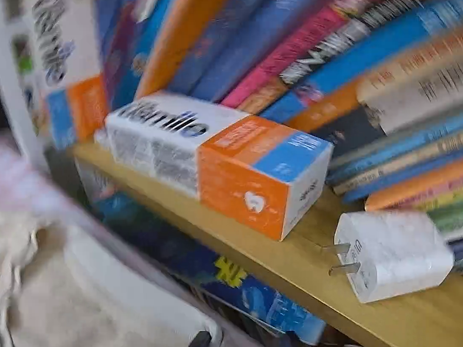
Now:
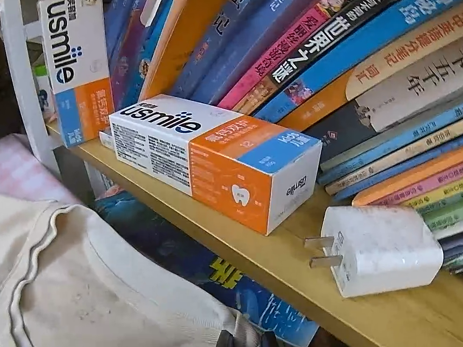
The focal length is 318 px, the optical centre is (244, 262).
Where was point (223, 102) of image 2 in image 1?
[227, 100]
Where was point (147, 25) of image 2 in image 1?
[141, 19]
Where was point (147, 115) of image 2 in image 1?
[147, 116]
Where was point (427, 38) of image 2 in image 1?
[444, 46]
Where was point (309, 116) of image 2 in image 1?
[318, 117]
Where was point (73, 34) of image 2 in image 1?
[62, 31]
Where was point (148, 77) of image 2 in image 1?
[146, 73]
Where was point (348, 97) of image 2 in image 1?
[359, 99]
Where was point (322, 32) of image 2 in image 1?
[335, 34]
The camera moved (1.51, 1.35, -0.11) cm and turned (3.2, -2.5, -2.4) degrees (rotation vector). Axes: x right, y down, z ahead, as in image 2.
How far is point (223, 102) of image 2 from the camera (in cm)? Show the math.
In image 1: (227, 100)
Lens distortion: too large to triangulate
Depth by eye ≈ 19.8 cm
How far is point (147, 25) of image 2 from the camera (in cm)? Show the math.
In image 1: (141, 19)
Lens distortion: too large to triangulate
Depth by eye ≈ 19.5 cm
